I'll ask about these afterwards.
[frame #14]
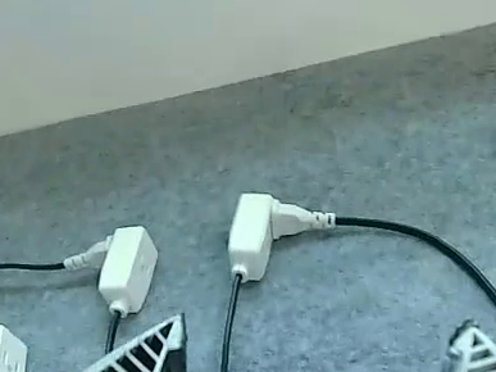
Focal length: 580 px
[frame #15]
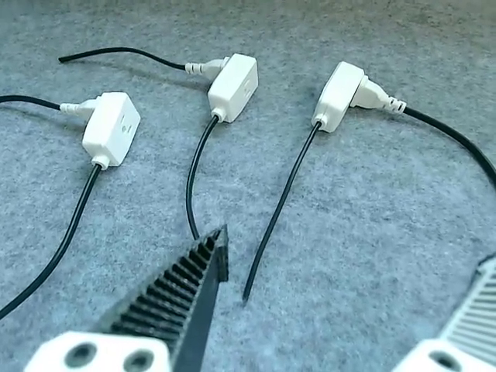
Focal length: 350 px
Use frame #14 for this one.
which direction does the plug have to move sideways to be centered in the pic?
right
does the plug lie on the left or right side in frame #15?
left
